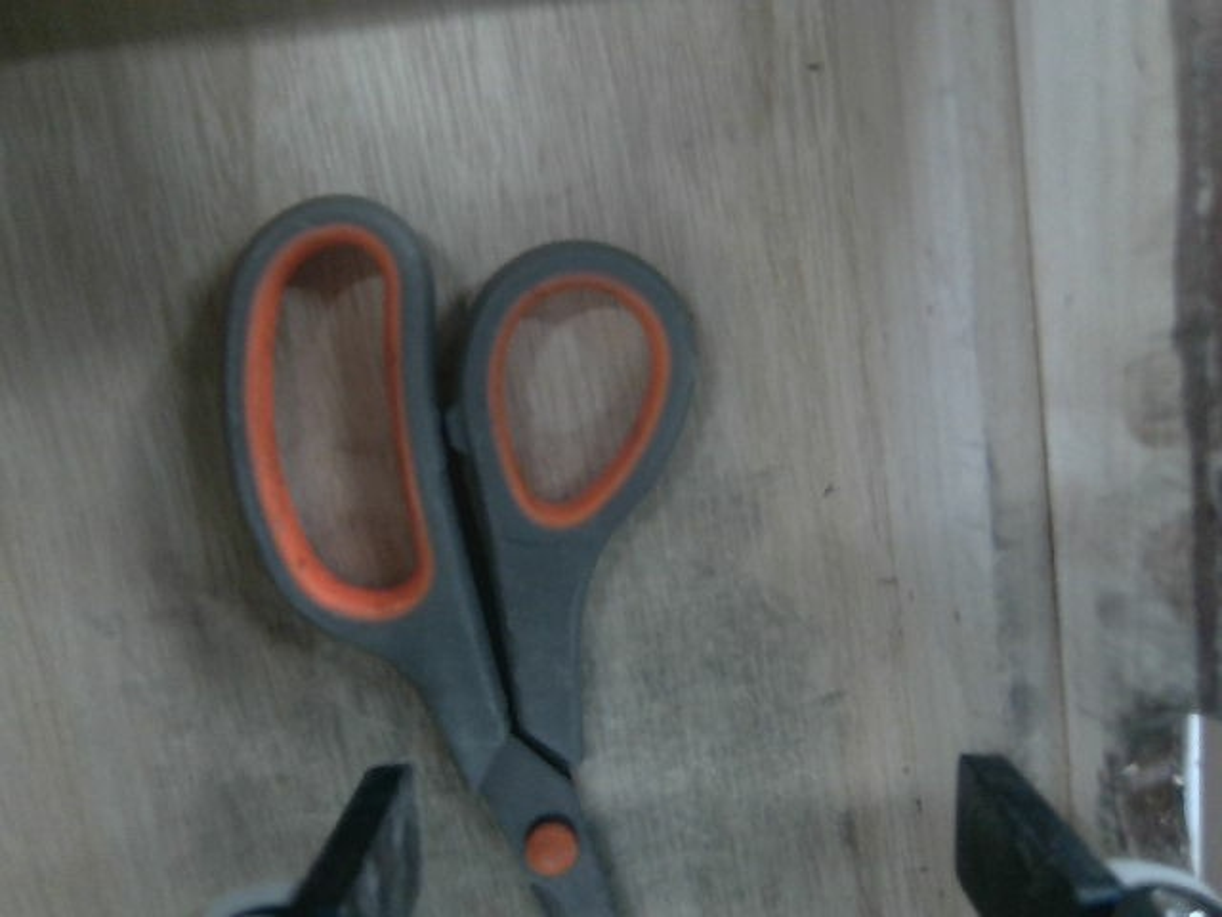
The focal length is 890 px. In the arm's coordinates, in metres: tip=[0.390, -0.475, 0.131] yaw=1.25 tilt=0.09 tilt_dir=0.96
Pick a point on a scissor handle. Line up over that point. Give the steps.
Scissor handle: pixel (422, 621)
Spot straight below the gripper: (671, 749)
Gap right in the image ≈ -0.045 m
Gap up in the image ≈ 0.031 m
Image right, in the arm's axes = (cos(yaw), sin(yaw)) = (cos(1.25), sin(1.25)) = (0.315, 0.949)
Image up, in the arm's axes = (-sin(yaw), cos(yaw)) = (-0.949, 0.315)
Move = gap right × image right + gap up × image up = -0.045 × (0.315, 0.949) + 0.031 × (-0.949, 0.315) = (-0.044, -0.033) m
Target = tip + move = (0.390, -0.475) + (-0.044, -0.033) = (0.346, -0.508) m
Distance to move = √((-0.044)² + (-0.033)²) = 0.055 m
Already lined up (within 0.02 m)? 0.055 ≥ 0.02, so no
